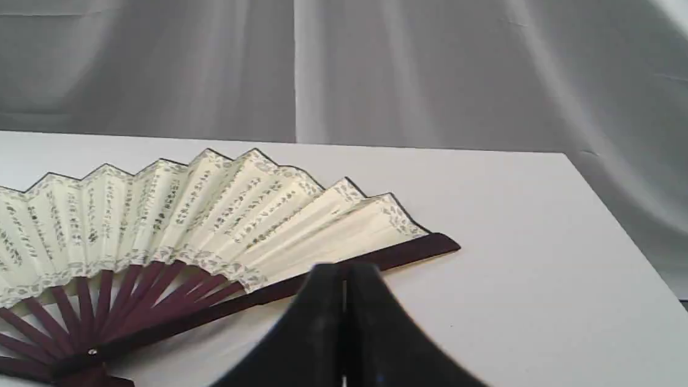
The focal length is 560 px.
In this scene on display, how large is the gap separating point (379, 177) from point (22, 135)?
0.454 m

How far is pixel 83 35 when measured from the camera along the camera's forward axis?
1.382m

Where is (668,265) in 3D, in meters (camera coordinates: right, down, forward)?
(0.930, 0.206, 1.624)

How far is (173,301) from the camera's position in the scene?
40.5 centimetres

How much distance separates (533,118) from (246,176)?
1047 mm

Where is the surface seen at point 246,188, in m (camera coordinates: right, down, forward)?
(-0.096, -0.005, 0.550)

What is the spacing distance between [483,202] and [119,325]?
1.187ft

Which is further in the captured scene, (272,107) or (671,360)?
(272,107)

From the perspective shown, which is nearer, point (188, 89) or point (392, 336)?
point (392, 336)

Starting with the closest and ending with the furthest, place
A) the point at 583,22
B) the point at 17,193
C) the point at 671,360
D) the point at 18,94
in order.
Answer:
1. the point at 671,360
2. the point at 17,193
3. the point at 583,22
4. the point at 18,94

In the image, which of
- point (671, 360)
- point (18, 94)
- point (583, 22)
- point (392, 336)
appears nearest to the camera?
point (392, 336)

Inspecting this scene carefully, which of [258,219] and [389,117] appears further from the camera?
[389,117]

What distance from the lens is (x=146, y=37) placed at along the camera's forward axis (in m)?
1.370

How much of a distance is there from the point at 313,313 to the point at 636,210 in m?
1.654

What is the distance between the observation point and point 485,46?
133.7 centimetres

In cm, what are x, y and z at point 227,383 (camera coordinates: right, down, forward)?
(-1.5, 2.4, 7.2)

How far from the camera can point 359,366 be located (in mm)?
82

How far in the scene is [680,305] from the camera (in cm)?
43.9

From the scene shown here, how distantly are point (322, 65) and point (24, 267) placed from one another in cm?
100.9

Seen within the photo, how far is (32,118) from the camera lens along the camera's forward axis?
1.498 m

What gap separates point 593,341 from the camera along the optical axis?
404 millimetres

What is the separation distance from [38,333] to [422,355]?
38.7cm

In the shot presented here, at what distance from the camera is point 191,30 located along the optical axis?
53.32 inches
